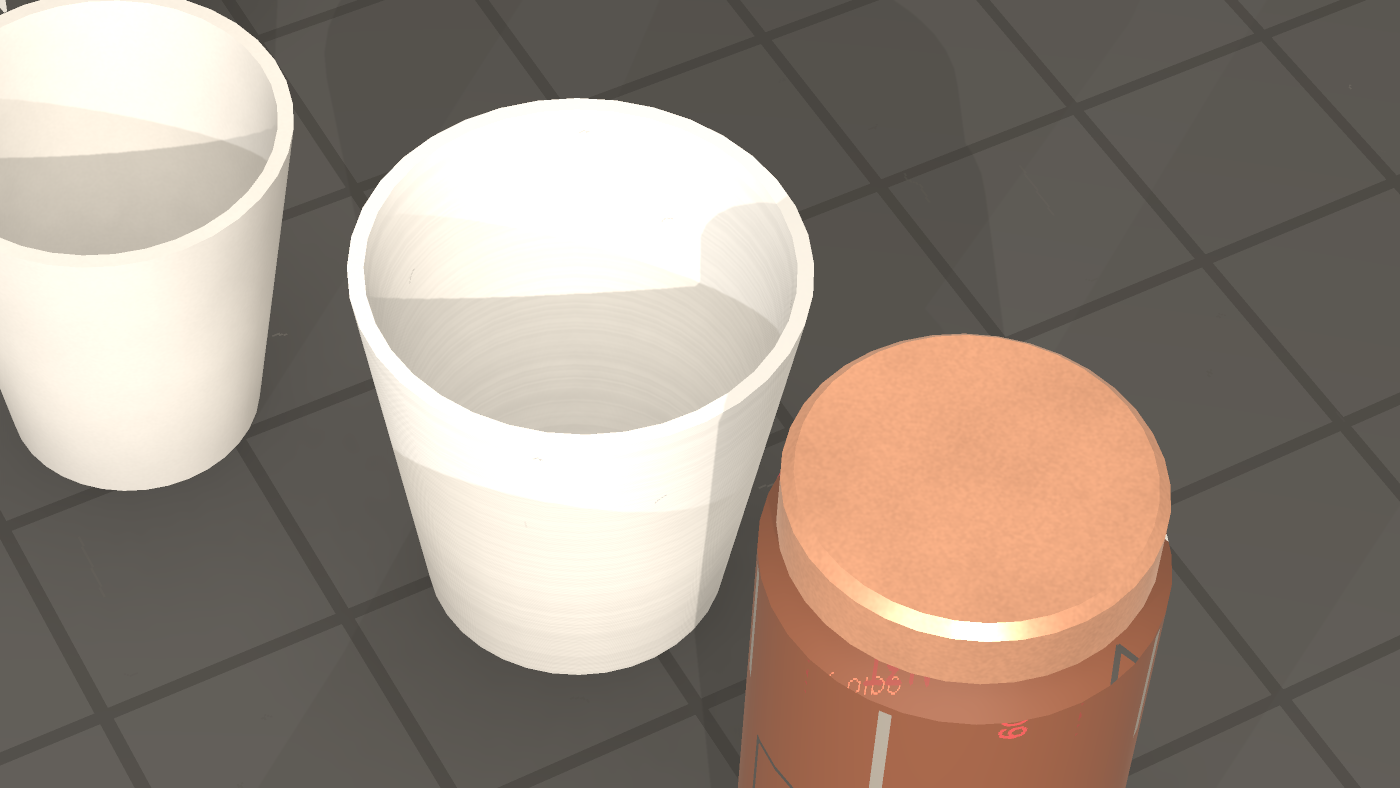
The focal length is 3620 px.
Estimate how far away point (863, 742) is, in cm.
56.6
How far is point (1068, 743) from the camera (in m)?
0.57
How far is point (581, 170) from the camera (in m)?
0.69
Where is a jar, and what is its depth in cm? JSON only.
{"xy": [957, 576], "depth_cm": 54.7}
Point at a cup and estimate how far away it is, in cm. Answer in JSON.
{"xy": [585, 333], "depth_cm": 71.4}
